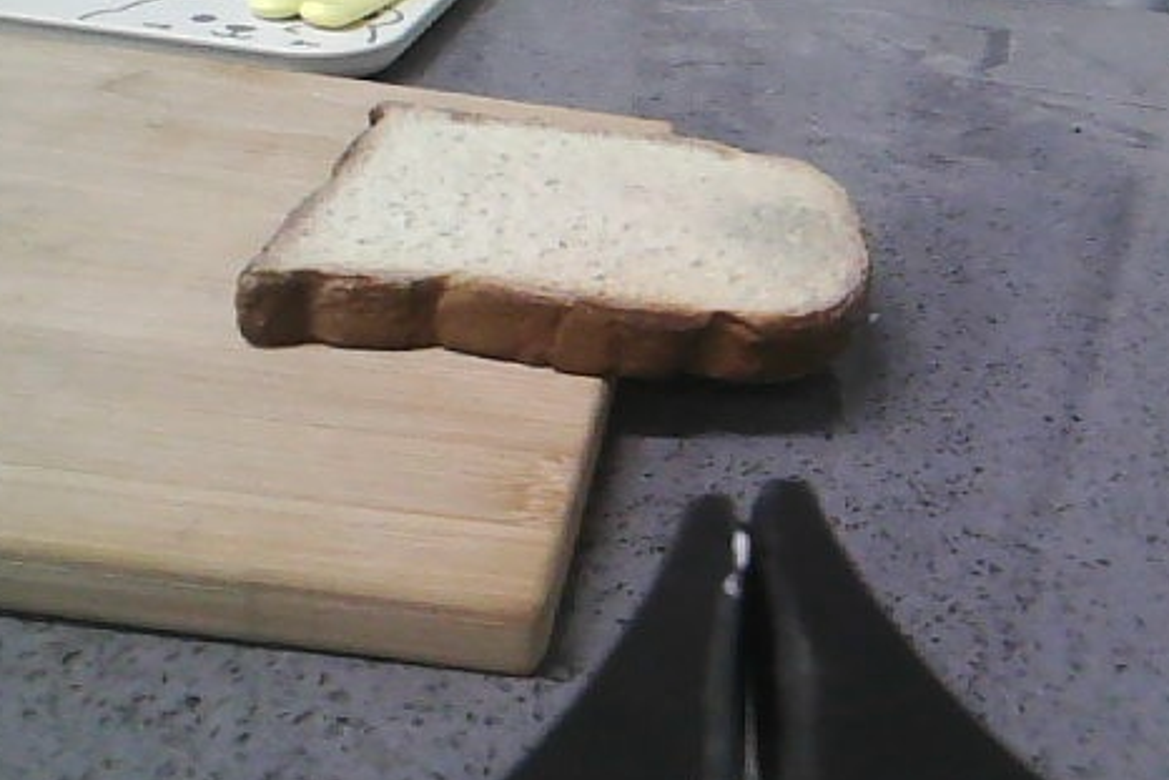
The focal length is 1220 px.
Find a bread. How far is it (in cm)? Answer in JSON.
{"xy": [570, 237], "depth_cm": 29.4}
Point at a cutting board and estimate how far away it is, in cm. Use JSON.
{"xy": [169, 349], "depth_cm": 26.0}
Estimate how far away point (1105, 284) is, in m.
0.385
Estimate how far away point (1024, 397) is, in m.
0.317
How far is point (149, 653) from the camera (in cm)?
20.8
